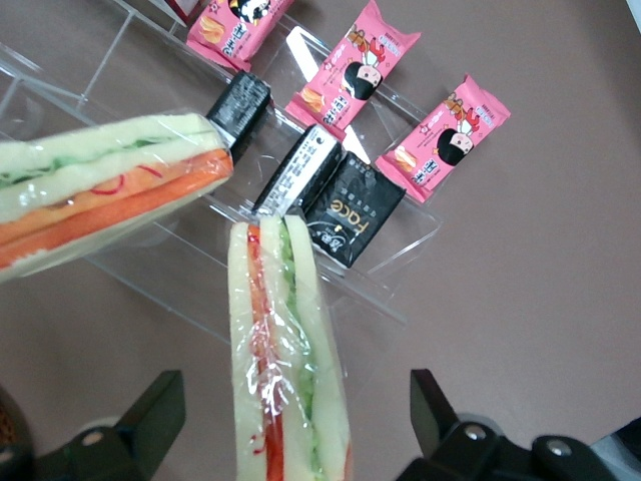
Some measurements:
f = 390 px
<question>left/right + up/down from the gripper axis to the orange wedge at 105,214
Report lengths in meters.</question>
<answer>0.096 m to the left and 0.062 m up to line up with the orange wedge at 105,214.</answer>
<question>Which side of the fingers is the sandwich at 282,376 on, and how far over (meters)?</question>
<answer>That's 0.010 m to the left.</answer>
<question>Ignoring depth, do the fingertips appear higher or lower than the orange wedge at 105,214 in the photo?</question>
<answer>The fingertips are lower in the photo.</answer>
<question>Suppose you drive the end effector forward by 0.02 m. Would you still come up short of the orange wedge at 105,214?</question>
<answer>yes</answer>
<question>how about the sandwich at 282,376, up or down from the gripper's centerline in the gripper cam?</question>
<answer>Looks like down.</answer>
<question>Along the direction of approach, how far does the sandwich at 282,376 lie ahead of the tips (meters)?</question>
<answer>The sandwich at 282,376 is 0.027 m ahead.</answer>
